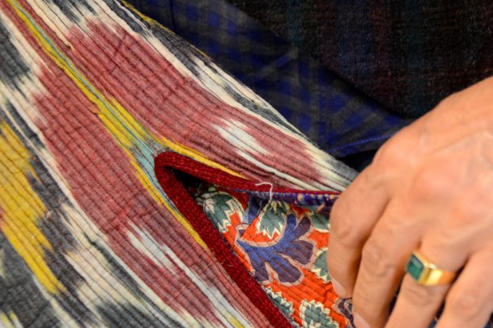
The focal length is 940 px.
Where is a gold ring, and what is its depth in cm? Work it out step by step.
Location: (428, 271)
Edges: (407, 262), (451, 281)
Span in the image = √((451 − 407)² + (281 − 262)²) = 48 px
Physical span ≈ 2.2 cm
Depth = focal length × physical span / span in the image = 940 × 2.2 / 48 = 43.1 cm
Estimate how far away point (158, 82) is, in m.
0.531
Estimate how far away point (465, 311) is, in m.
0.428
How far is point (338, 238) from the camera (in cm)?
46.1
